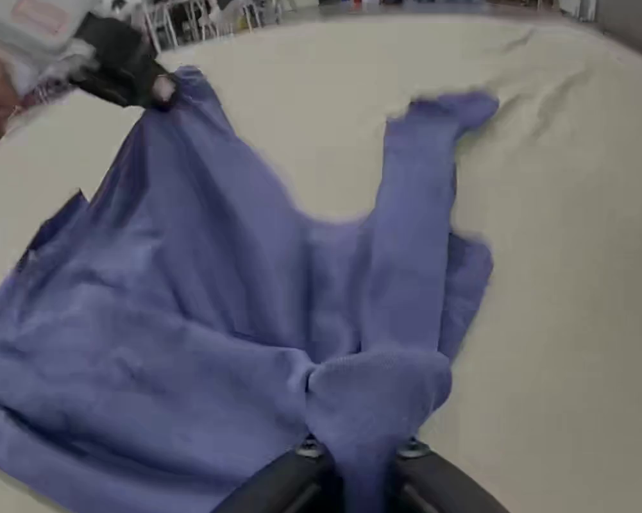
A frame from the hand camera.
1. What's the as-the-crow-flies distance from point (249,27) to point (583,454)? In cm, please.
roughly 512.0 centimeters
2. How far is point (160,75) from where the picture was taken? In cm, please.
roughly 28.3 centimeters
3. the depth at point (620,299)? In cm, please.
roughly 17.7 centimeters
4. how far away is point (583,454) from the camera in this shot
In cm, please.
roughly 12.5 centimeters
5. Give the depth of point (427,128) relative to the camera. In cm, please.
roughly 33.2 centimeters
